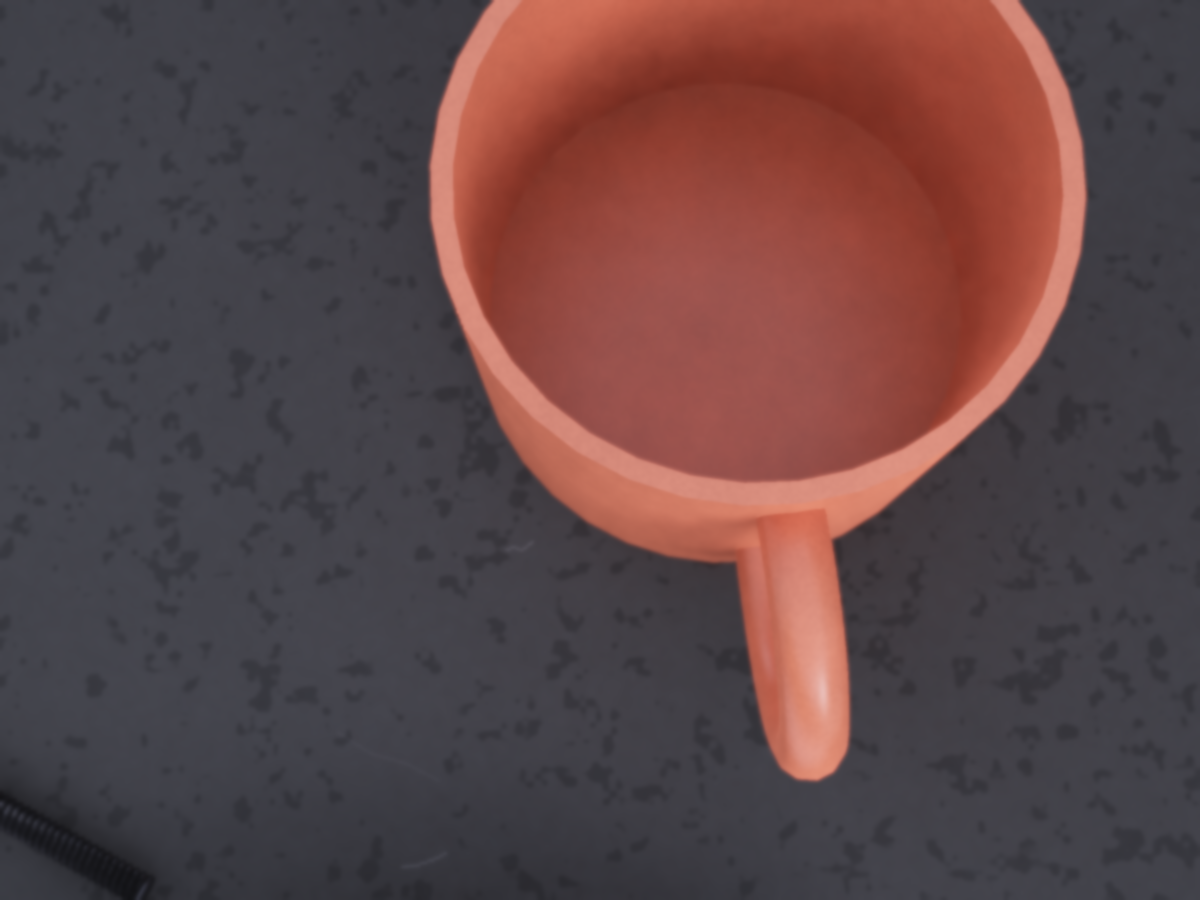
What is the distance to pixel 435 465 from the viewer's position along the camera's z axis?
314 millimetres

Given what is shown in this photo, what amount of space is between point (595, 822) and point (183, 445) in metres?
0.097

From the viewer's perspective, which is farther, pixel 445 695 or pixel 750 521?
pixel 445 695

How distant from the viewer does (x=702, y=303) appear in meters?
0.314

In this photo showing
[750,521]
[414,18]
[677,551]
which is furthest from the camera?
[414,18]

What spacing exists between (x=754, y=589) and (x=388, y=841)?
77 mm

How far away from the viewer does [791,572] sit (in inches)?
9.54

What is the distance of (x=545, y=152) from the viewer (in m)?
0.313

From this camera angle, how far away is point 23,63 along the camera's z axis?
1.072ft

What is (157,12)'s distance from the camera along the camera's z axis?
32.8 centimetres

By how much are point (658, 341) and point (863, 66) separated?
0.058m

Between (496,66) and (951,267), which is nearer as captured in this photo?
(496,66)

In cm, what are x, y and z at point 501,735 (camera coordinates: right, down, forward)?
(-1.7, 4.9, 30.7)

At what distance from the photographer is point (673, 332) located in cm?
31.3

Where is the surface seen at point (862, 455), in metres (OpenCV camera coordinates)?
(0.045, 0.001, 0.310)

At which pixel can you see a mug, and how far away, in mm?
(755, 275), 315 mm

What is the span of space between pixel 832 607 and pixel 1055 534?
0.275 ft

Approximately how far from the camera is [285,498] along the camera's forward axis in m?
0.314
